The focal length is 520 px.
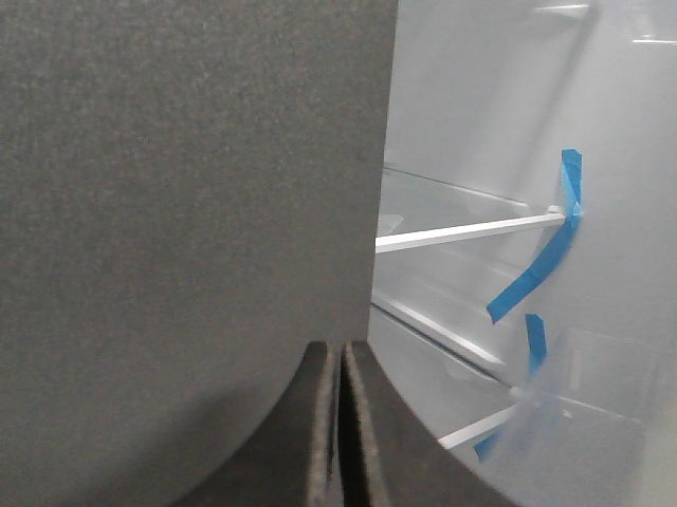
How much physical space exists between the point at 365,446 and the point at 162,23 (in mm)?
101

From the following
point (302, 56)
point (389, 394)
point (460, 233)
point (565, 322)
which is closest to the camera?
point (389, 394)

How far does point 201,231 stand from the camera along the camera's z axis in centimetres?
14.1

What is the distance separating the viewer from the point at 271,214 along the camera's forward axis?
0.510ft

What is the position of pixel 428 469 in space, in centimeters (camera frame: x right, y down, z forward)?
(1.2, 3.1, 6.8)

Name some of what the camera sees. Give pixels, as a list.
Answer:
- glass shelf (465, 226)

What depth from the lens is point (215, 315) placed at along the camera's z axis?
153 mm

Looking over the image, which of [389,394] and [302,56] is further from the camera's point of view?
[302,56]

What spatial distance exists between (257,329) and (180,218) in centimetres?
4.8

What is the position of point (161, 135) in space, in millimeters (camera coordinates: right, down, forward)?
(-43, -23, 127)

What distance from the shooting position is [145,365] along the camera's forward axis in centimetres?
14.3

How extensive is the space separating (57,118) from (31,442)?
79 millimetres

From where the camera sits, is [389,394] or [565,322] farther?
[565,322]

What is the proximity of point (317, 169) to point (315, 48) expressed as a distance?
3.5 cm

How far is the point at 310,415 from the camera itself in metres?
0.081

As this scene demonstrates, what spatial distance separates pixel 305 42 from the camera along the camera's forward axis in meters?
0.145

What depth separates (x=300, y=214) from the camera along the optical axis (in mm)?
163

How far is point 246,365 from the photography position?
16.8 cm
